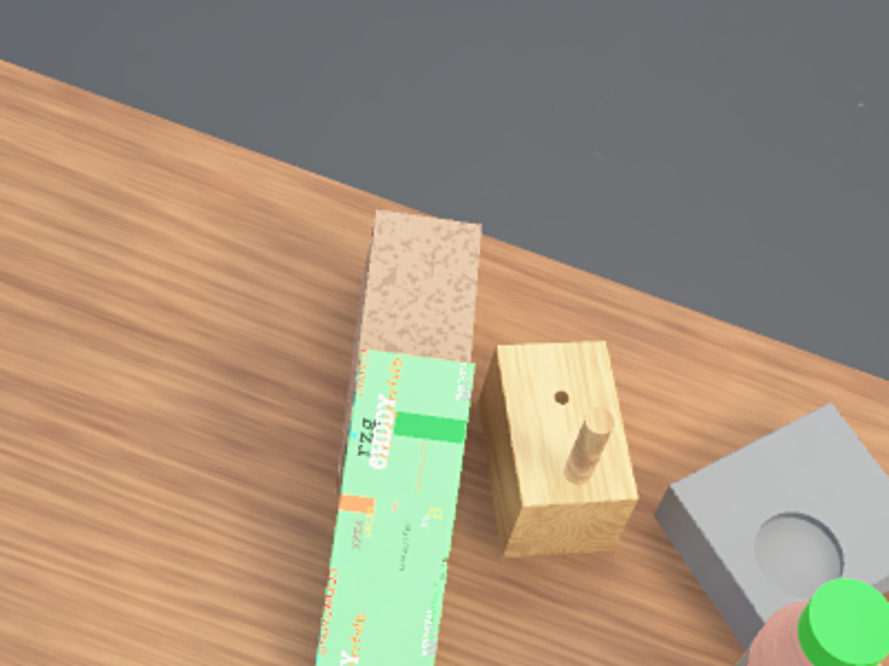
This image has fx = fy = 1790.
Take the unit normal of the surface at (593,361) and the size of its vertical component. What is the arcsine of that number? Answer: Roughly 90°
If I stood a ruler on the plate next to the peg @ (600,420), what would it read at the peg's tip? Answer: Roughly 40 mm
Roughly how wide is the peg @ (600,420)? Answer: Roughly 11 mm
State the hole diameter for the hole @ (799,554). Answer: Roughly 37 mm
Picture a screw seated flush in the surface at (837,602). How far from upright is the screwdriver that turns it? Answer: Roughly 0°
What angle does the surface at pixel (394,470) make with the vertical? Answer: Roughly 60°
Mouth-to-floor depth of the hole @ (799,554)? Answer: Roughly 5 mm
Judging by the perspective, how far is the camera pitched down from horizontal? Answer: Roughly 57°
